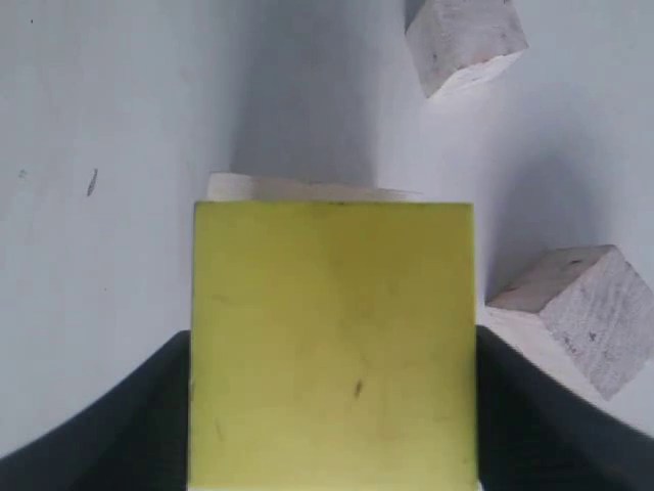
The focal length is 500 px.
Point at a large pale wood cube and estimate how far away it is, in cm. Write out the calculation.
Location: (464, 41)
Endpoints: (413, 55), (518, 20)
Span in pixels = sqrt((518 - 413)**2 + (55 - 20)**2) = 111 px
True span ~ 5.4 cm
Depth = focal length * true span / span in pixels = 500 * 5.4 / 111 = 24.3 cm
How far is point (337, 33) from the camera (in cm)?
28.1
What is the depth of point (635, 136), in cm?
29.9
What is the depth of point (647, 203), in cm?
29.6
